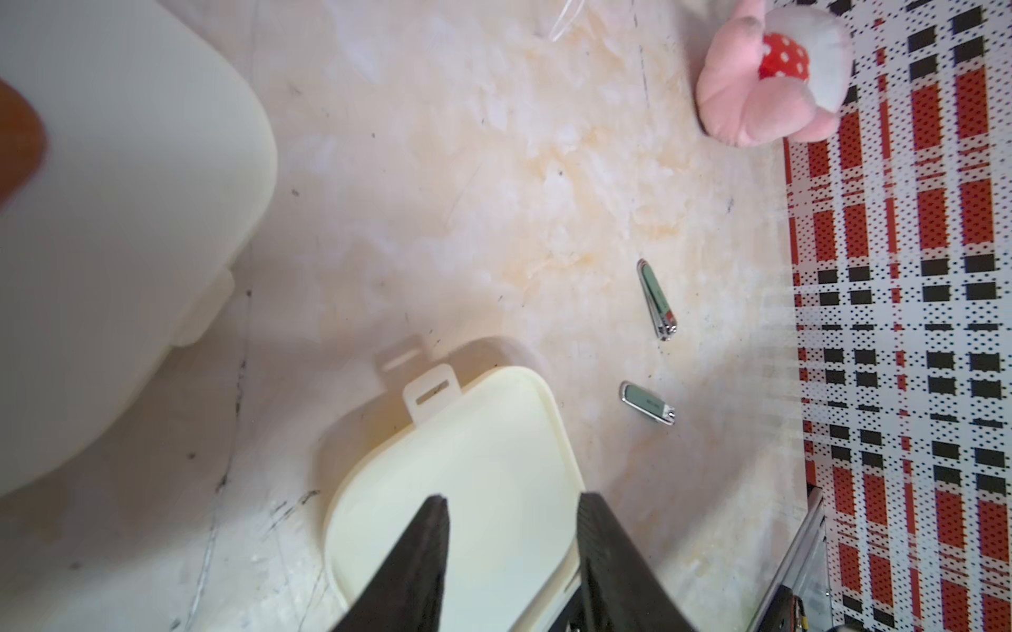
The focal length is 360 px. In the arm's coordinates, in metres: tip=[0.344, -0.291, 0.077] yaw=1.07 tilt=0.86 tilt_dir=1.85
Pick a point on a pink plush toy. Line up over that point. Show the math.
Pink plush toy: pixel (767, 82)
Spot straight below the gripper: (415, 461)
Offset right in the picture ≈ 0.235 m
Offset up in the picture ≈ 0.221 m
Picture right, in the arm's axes = (cos(yaw), sin(yaw)) = (cos(1.07), sin(1.07)) = (0.480, 0.877)
Picture up, in the arm's axes = (-sin(yaw), cos(yaw)) = (-0.877, 0.480)
Move = offset right × picture right + offset up × picture up = 0.235 × (0.480, 0.877) + 0.221 × (-0.877, 0.480) = (-0.081, 0.312) m
New position = tip + move = (0.344, -0.291) + (-0.081, 0.312) = (0.263, 0.021) m
Distance to move = √((-0.081)² + 0.312²) = 0.322 m
Already lined up (within 0.02 m)? 0.322 ≥ 0.02, so no
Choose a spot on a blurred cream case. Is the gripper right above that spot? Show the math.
Blurred cream case: pixel (110, 218)
Spot straight below the gripper: (415, 461)
Offset right in the picture ≈ -0.082 m
Offset up in the picture ≈ 0.066 m
Picture right, in the arm's axes = (cos(yaw), sin(yaw)) = (cos(1.07), sin(1.07)) = (0.480, 0.877)
Picture up, in the arm's axes = (-sin(yaw), cos(yaw)) = (-0.877, 0.480)
Move = offset right × picture right + offset up × picture up = -0.082 × (0.480, 0.877) + 0.066 × (-0.877, 0.480) = (-0.097, -0.040) m
New position = tip + move = (0.344, -0.291) + (-0.097, -0.040) = (0.247, -0.331) m
Distance to move = √((-0.097)² + (-0.040)²) = 0.105 m
Lined up (within 0.02 m)? 0.105 ≥ 0.02, so no
